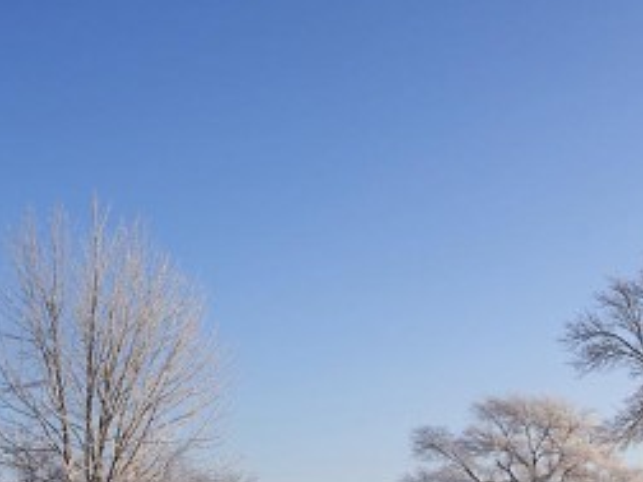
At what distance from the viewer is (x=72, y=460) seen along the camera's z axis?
16.6 meters

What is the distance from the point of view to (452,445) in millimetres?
46565

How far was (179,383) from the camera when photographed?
17631 mm

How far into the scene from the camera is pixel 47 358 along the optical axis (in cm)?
1699

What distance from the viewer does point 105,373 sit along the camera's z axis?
56.0 feet

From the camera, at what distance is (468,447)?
46.2 meters

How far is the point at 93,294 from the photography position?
1731 centimetres

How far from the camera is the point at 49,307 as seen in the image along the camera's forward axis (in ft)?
56.4

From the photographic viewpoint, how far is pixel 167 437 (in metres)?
17.5
